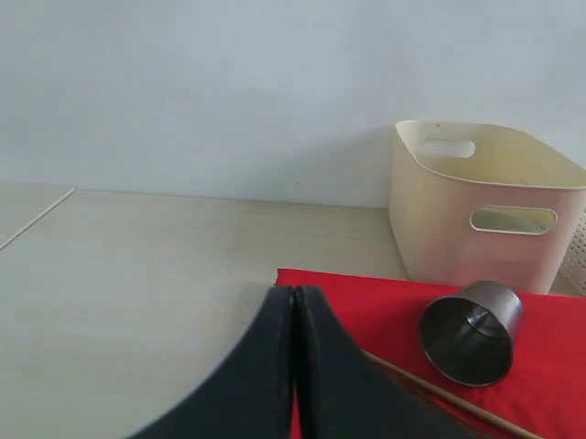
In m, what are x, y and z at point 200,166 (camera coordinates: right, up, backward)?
(-0.137, 0.048, -0.675)

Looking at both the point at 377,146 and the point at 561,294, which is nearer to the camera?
the point at 561,294

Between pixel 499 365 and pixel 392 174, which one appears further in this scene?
pixel 392 174

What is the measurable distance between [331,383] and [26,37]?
0.688 metres

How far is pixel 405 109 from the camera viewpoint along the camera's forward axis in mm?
621

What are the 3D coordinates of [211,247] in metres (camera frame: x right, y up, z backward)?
(-0.100, -0.060, -0.562)

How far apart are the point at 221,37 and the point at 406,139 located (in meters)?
0.287

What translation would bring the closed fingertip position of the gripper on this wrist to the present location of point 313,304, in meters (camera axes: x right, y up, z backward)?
(0.003, 0.008, 0.016)

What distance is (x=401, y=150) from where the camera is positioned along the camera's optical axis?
21.10 inches

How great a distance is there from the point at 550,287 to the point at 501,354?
14.7cm

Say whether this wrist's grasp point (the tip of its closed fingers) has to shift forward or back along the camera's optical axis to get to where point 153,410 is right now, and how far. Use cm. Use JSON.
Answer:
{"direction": "forward", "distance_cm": 22.2}

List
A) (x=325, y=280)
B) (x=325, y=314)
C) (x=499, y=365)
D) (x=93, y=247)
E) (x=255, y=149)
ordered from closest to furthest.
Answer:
1. (x=325, y=314)
2. (x=499, y=365)
3. (x=325, y=280)
4. (x=93, y=247)
5. (x=255, y=149)

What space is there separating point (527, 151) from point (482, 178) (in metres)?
0.082

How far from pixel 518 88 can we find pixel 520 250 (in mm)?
261

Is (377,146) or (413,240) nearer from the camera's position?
(413,240)

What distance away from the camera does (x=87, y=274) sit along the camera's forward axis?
49.8cm

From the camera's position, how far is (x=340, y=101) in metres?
0.620

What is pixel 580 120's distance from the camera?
61.6 centimetres

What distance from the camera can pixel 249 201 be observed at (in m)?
0.692

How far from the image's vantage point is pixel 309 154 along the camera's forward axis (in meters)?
0.657

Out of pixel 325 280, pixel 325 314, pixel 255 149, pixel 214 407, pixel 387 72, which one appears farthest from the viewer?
pixel 255 149

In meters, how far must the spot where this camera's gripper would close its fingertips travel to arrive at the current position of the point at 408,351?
0.303

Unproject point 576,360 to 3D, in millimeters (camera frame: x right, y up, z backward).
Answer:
(243, -138, -388)

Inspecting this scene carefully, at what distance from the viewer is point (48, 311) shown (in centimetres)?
44.1

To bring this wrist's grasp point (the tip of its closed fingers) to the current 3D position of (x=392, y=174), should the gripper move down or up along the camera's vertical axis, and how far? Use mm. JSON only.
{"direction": "up", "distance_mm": 65}

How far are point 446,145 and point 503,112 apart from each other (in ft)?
0.276

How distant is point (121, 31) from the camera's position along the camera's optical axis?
1.952 ft
